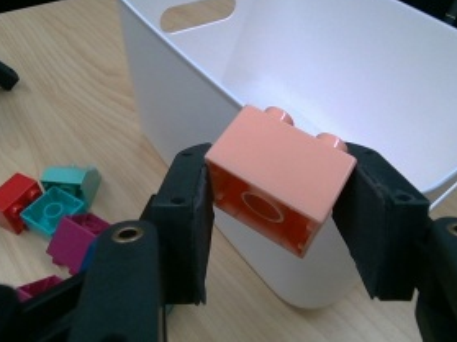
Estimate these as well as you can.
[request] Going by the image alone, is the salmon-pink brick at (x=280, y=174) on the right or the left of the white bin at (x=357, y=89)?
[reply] Left.
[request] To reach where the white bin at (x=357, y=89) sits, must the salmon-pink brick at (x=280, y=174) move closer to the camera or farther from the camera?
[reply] Farther.
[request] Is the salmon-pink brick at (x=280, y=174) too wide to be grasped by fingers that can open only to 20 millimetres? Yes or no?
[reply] Yes.
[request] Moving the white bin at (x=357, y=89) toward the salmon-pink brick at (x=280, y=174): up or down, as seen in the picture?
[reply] Down.
